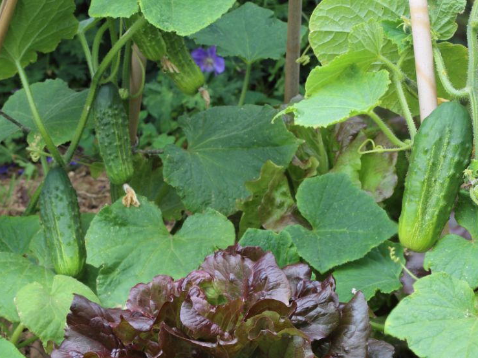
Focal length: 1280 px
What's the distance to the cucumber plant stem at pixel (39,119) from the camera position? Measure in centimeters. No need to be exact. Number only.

149

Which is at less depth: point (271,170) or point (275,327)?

point (275,327)

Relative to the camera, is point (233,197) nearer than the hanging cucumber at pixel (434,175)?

No.

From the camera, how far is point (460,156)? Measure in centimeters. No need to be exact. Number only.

112

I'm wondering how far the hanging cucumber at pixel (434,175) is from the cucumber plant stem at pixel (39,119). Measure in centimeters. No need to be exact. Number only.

55

